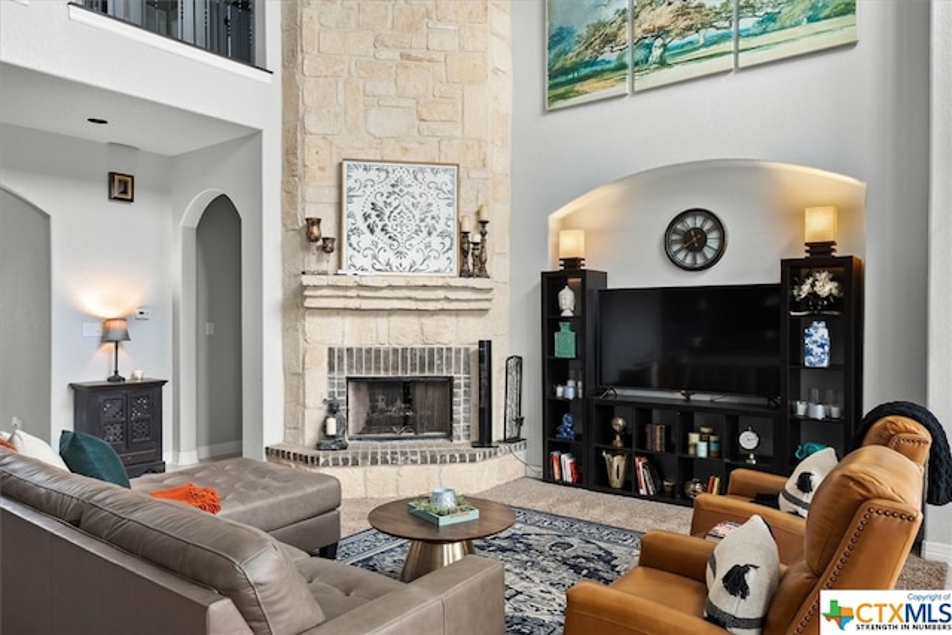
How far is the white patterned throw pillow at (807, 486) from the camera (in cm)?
278.1
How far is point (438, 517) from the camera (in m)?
2.979
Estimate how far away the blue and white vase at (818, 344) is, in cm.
418.0
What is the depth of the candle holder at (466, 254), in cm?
536.7
